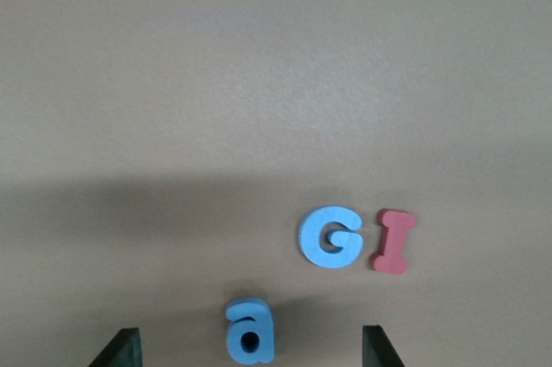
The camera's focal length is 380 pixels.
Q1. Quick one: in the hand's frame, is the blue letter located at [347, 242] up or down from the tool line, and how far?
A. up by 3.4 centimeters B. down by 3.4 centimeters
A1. A.

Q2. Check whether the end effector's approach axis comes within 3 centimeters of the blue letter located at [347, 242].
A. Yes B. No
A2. B.

